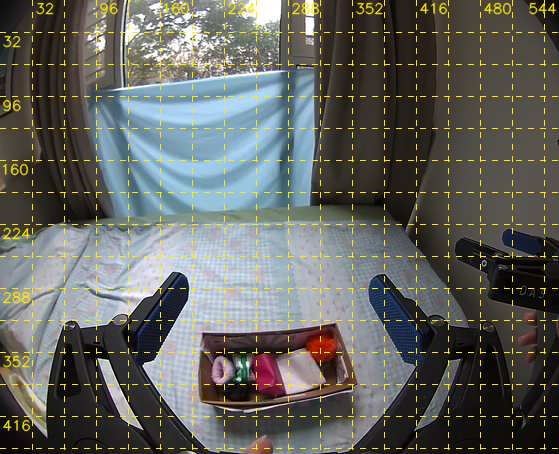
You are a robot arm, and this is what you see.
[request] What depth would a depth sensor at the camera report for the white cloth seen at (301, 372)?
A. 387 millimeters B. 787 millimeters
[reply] A
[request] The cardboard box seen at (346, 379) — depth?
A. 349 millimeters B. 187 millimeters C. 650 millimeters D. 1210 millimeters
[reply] A
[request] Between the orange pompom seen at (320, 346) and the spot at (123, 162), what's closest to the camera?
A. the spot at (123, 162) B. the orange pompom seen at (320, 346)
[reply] B
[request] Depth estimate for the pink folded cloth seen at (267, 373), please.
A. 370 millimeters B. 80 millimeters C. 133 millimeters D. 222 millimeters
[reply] A
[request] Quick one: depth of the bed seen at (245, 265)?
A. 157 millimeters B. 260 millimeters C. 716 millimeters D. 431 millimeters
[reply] C
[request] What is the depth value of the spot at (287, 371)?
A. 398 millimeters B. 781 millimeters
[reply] A
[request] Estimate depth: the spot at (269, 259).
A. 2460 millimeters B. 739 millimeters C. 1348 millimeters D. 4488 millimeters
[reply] B
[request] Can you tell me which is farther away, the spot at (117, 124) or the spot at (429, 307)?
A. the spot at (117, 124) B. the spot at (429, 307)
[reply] A
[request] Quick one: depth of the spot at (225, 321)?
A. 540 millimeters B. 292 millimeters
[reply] A
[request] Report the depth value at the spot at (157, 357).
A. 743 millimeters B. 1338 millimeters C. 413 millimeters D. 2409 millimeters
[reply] C
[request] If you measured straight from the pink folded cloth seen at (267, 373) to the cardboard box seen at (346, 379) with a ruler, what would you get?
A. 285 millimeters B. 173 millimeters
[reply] B
